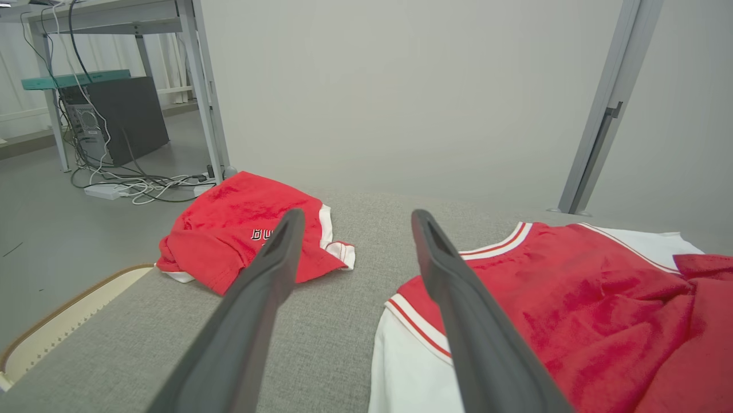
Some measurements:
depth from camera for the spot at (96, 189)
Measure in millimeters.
1261 millimeters or so.
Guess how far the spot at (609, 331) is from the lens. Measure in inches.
8.4 inches from the camera.
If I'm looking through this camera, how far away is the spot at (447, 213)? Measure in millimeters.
Looks like 417 millimeters.
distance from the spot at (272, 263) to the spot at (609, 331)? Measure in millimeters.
Best guess: 270 millimeters.
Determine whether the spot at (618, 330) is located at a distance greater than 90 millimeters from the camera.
Yes.
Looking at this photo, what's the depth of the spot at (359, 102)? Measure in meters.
Its depth is about 0.725 meters.
